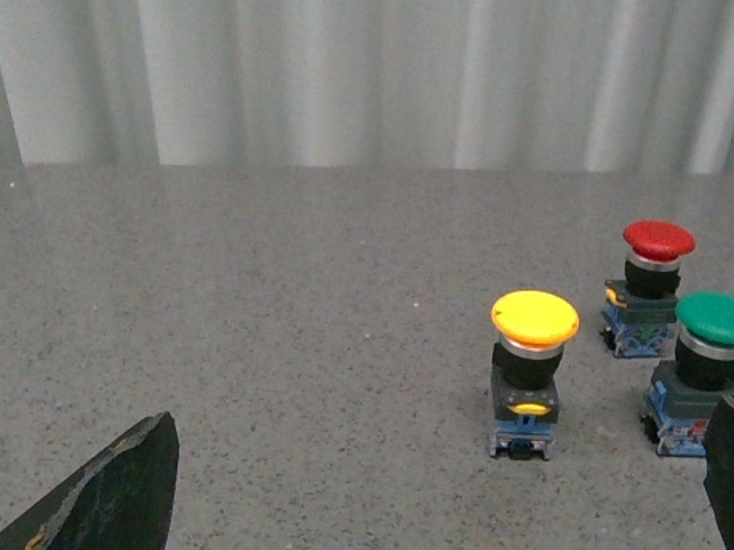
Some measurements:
How far are the pincers' tips from the yellow button @ (538,320), in inches? Digits only. -> 7.3
Need the left-right offset of the red button @ (658,240) wrt the fingertips. Report lengths in inches. Digits only. Positive means right. -> 5.8
How far should I advance the hand so its fingertips are level with the red button @ (658,240), in inches? Digits only. -> 9.5
